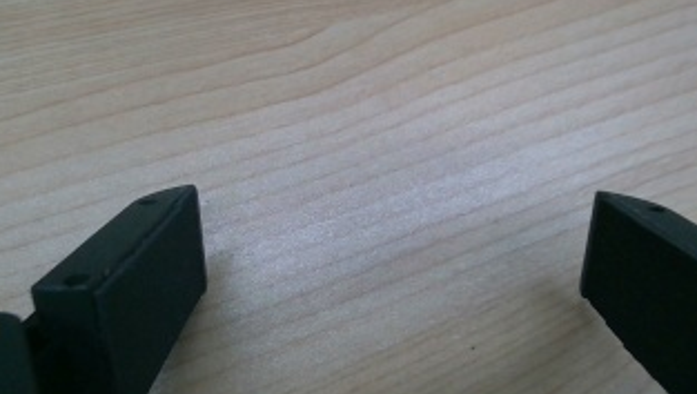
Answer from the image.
Q: between the point at <631, 45> and the point at <390, 346> which is further from camera
A: the point at <631, 45>
Q: is the point at <588, 323> nearer to camera compared to the point at <335, 50>
Reply YES or NO.
A: YES
Q: Is the point at <7, 232> in excess of 0.06 m from the lens? Reply YES or NO.
A: YES
Q: Report the depth value at the point at <562, 263>.
A: 0.108 m
Q: Along the viewing direction, how far away is the point at <522, 379>?
A: 0.096 m
